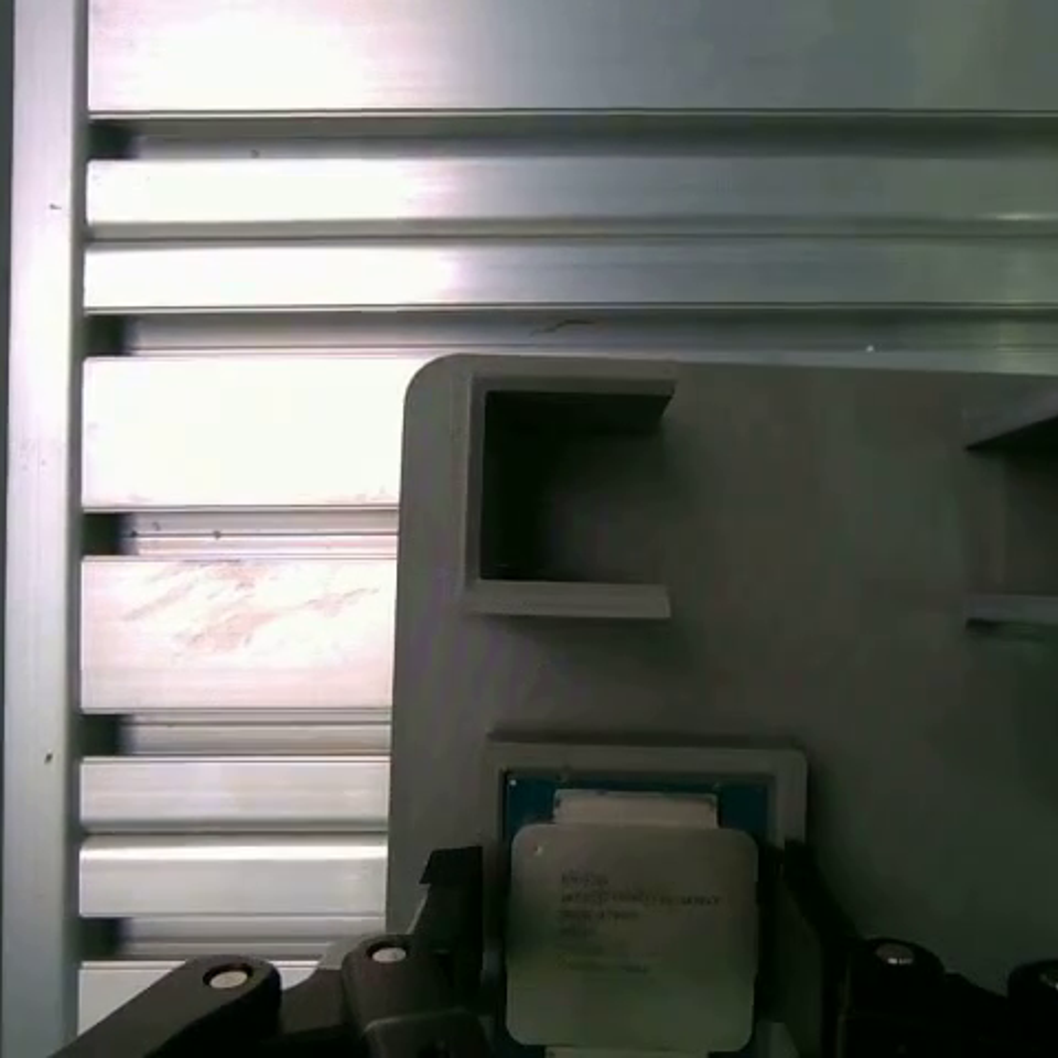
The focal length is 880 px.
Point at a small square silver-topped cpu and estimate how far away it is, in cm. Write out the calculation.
Pixel: (633, 920)
Endpoints: (508, 938), (757, 938)
Size in pixels = 757 − 508 = 249 px
Real size ≈ 4.2 cm
Depth = focal length × real size ÷ size in pixels = 880 × 4.2 ÷ 249 = 14.8 cm
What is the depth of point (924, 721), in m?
0.166
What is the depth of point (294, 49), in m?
0.176
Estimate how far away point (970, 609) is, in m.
0.166
